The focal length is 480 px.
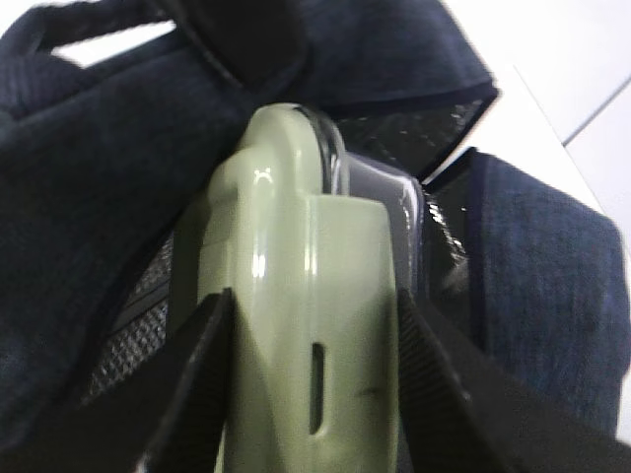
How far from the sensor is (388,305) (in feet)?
0.374

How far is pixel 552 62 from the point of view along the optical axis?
0.539 metres

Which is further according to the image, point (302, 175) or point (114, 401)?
point (302, 175)

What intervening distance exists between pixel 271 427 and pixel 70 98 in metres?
0.103

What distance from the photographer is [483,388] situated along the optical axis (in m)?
0.076

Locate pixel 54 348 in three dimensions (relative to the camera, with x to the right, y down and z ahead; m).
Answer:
(-0.071, 0.035, 0.131)

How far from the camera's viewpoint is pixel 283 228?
109 millimetres

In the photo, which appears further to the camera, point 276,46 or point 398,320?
point 276,46

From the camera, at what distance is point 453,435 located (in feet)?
0.243

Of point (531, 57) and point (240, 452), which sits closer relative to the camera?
point (240, 452)

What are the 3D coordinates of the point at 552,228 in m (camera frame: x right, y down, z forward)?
(0.080, 0.003, 0.165)

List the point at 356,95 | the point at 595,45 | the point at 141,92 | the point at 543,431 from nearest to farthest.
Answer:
the point at 543,431
the point at 141,92
the point at 356,95
the point at 595,45

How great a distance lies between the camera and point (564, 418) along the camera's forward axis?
6.8 cm

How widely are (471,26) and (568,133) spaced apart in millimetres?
231

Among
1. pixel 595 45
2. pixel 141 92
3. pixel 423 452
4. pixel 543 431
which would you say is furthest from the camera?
pixel 595 45

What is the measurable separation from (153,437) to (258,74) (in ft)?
0.391

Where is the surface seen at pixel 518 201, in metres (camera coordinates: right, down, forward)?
(0.070, -0.006, 0.171)

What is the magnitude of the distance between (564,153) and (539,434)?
0.531 meters

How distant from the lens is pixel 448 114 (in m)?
0.199

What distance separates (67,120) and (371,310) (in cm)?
9.6

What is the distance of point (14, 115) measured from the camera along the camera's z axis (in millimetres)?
129

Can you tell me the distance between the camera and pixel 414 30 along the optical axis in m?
0.176
